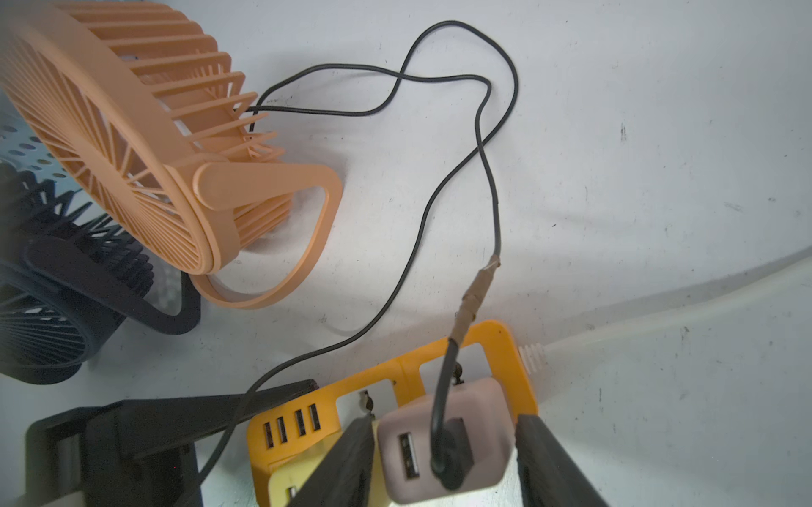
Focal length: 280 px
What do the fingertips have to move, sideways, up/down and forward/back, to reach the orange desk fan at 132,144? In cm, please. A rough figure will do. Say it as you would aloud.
twelve centimetres left / eight centimetres up / six centimetres forward
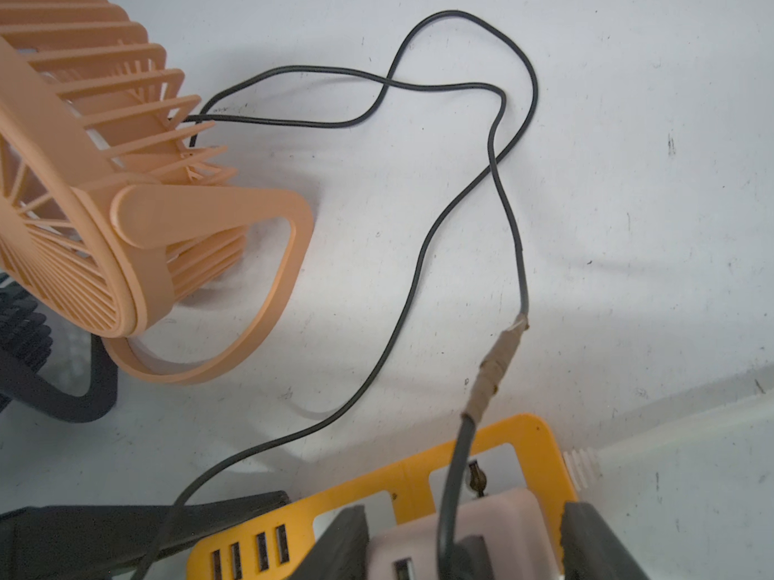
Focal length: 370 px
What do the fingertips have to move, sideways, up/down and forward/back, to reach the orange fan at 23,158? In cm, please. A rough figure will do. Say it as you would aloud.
thirteen centimetres left / seven centimetres up / six centimetres forward
